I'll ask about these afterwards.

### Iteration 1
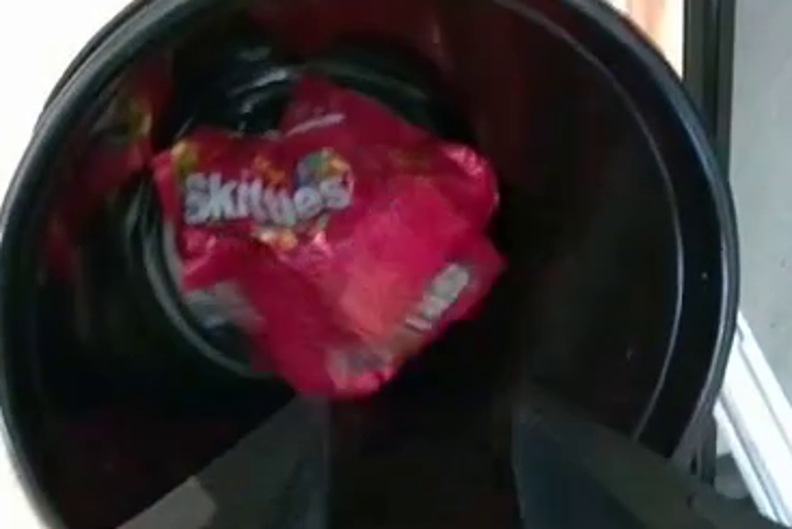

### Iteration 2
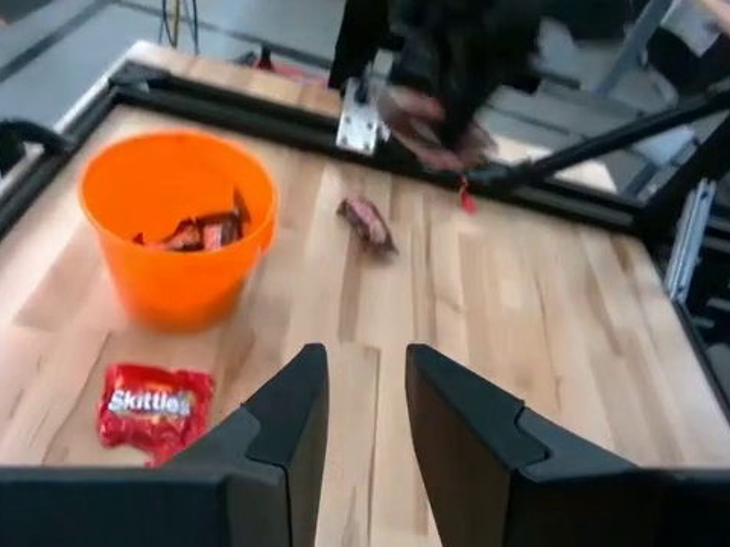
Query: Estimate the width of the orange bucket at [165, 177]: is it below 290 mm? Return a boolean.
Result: true
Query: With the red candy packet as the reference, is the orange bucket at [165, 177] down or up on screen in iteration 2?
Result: up
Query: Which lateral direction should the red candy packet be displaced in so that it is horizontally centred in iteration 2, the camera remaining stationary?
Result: right
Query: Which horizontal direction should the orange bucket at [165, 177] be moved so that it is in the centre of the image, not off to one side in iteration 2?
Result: right
